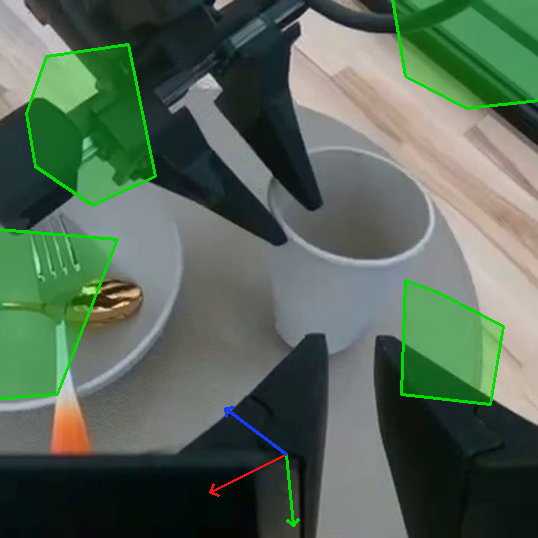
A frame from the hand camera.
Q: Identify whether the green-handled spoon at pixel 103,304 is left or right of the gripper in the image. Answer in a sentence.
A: It's left for the green-handled spoon at pixel 103,304.
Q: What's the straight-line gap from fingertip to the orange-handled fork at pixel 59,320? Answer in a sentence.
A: I'd put it at 236 millimetres.
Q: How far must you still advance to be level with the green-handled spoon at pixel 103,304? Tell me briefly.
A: About 170 millimetres along the axis.
